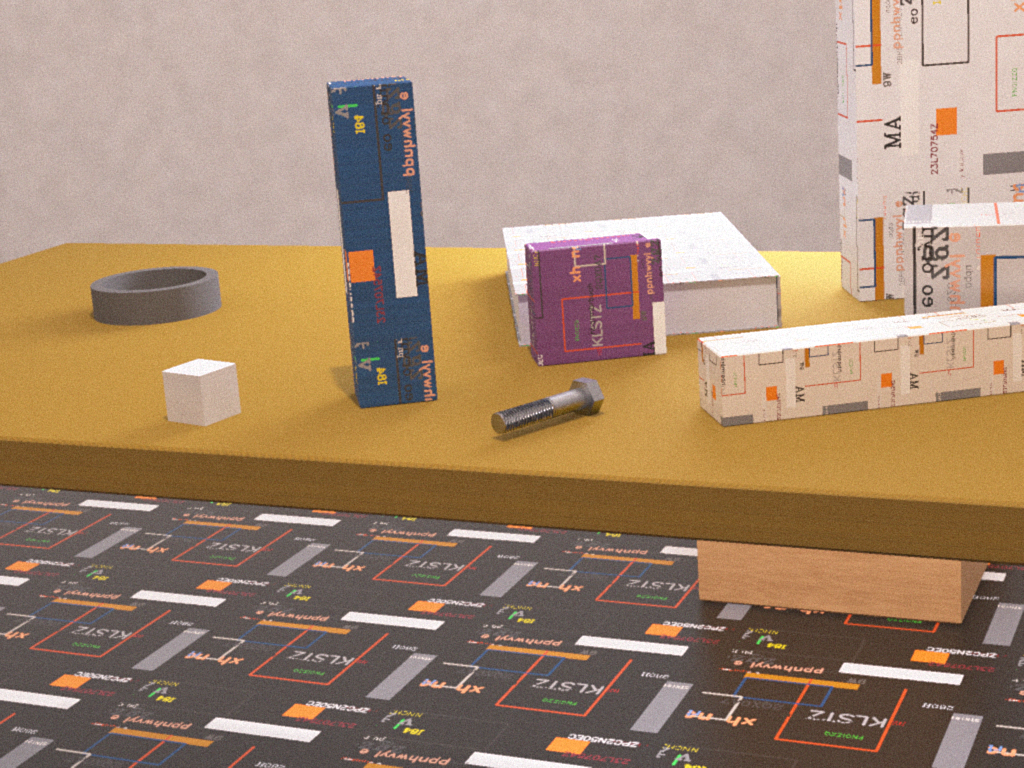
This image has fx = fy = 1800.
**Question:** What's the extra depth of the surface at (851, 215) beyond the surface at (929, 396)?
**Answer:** ~24.7 cm

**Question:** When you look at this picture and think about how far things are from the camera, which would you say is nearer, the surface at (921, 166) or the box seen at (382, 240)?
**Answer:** the box seen at (382, 240)

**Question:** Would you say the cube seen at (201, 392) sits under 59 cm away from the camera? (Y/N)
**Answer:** N

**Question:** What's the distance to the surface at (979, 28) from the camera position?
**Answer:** ~115.8 cm

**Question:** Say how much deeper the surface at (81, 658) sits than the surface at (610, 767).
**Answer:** ~41.0 cm

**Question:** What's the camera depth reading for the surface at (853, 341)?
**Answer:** ~94.0 cm

